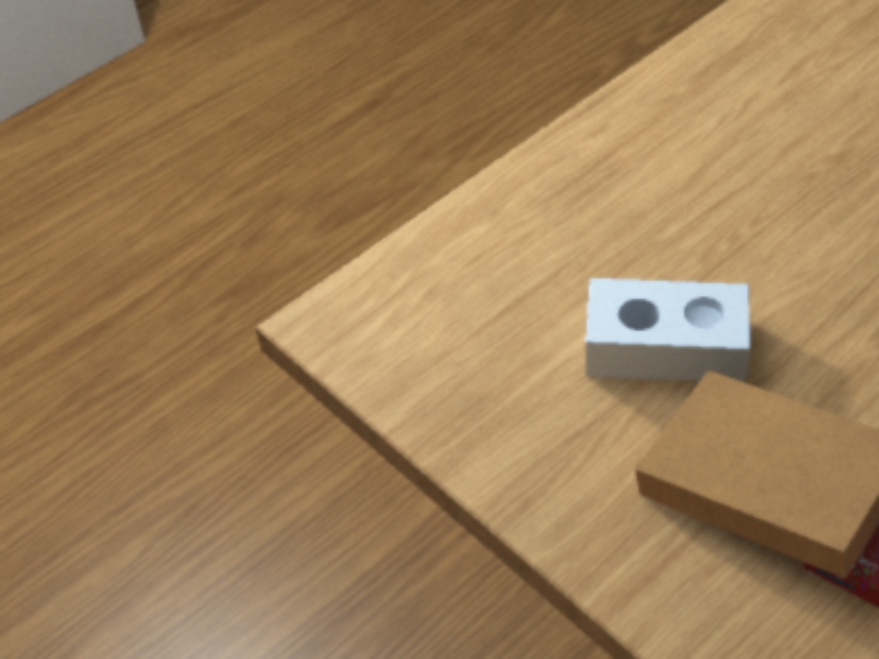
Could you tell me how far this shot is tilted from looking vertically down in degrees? 40°
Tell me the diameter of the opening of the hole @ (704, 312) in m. 0.029m
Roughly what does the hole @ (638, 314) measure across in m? 0.029m
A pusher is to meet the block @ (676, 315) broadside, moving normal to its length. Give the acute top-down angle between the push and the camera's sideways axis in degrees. 79°
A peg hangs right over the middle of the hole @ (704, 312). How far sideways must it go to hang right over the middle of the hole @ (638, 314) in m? 0.045m
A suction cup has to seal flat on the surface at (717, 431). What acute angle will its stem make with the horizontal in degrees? 79°
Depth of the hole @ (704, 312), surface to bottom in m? 0.010m
